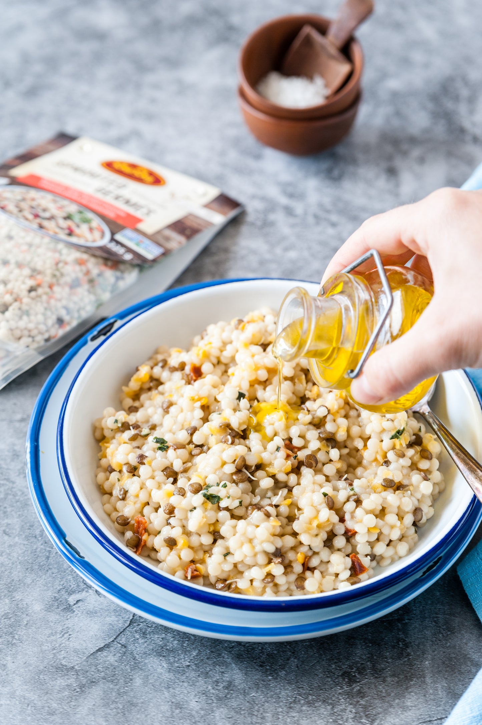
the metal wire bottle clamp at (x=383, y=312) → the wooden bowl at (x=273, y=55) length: 33.0 centimetres
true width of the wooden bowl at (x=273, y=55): 7.0 centimetres
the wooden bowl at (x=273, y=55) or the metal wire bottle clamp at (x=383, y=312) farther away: the wooden bowl
